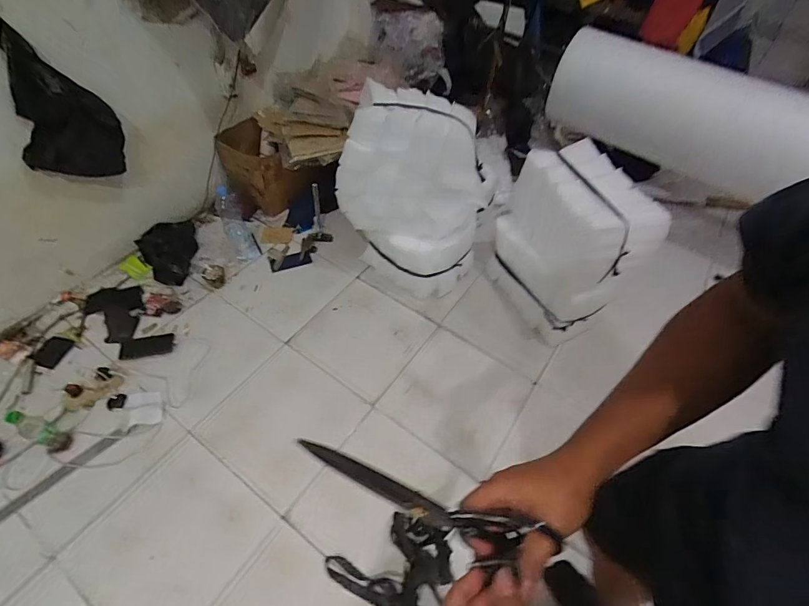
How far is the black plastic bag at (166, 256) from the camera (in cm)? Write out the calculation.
Opposite edges: (167, 222), (167, 285)
Actual span ~ 25.2 cm
Span in the image = 285 - 222 = 63 px
Focal length ~ 400 px
Depth = focal length * actual span / span in the image = 400 * 25.2 / 63 = 160.0 cm
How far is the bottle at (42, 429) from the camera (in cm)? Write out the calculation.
Opposite edges: (5, 415), (70, 446)
Actual span ~ 19.4 cm
Span in the image = sqrt((70 - 5)**2 + (446 - 415)**2) = 72 px
Depth = focal length * actual span / span in the image = 400 * 19.4 / 72 = 107.8 cm
